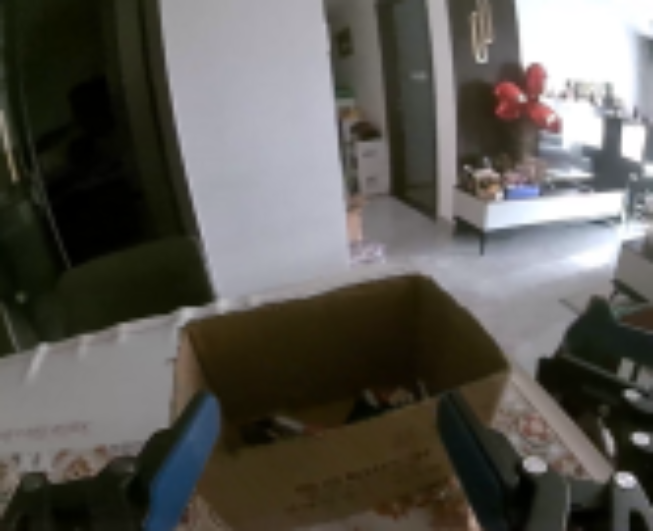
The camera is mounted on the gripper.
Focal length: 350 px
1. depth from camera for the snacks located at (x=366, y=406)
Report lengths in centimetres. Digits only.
33.3
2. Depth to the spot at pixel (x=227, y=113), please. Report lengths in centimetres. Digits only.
114.1
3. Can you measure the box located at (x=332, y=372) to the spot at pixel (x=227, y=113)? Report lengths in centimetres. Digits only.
109.8
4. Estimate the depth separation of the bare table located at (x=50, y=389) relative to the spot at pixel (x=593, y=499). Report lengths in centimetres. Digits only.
37.1
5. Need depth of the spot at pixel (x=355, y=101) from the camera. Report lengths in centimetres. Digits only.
373.5
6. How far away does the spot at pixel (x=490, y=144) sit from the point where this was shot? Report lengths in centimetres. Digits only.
227.5
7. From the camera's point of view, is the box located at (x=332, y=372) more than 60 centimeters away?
no
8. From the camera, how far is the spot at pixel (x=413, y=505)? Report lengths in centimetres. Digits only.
25.1
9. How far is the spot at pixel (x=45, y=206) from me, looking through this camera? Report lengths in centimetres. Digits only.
112.8
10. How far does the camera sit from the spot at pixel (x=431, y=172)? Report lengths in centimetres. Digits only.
277.1
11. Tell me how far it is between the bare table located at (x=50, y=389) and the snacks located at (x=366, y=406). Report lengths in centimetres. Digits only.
52.1
